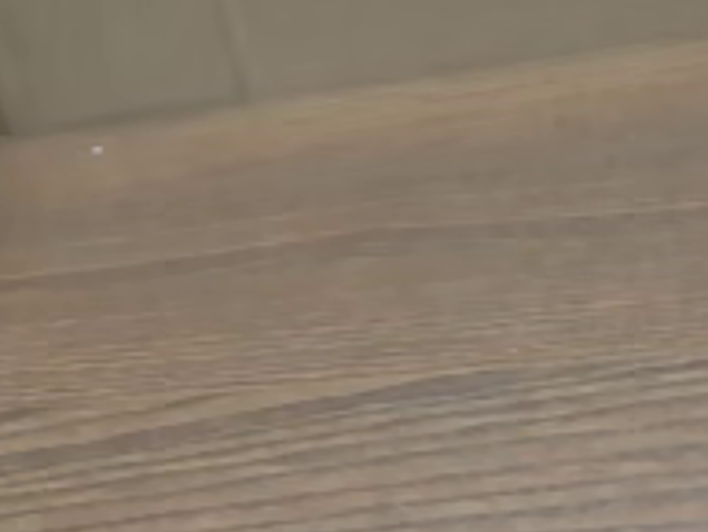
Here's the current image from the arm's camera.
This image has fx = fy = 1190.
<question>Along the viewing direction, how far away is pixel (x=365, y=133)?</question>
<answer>582 millimeters</answer>
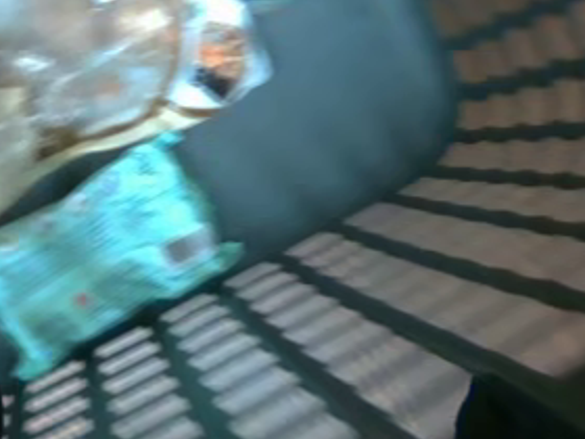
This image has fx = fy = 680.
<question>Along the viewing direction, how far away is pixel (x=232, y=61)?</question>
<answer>350 millimeters</answer>
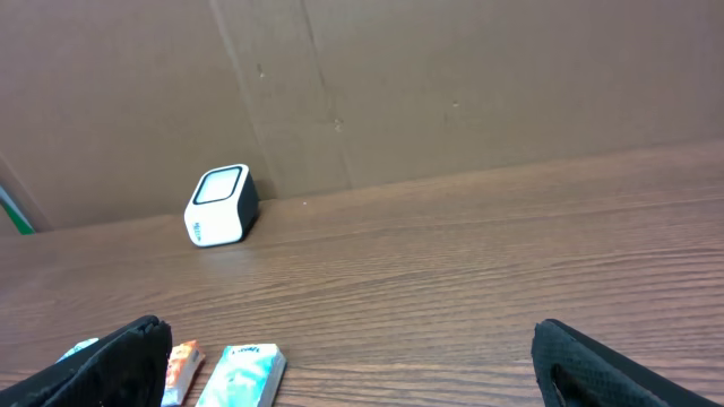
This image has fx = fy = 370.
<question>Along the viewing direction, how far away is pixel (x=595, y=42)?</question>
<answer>486 millimeters</answer>
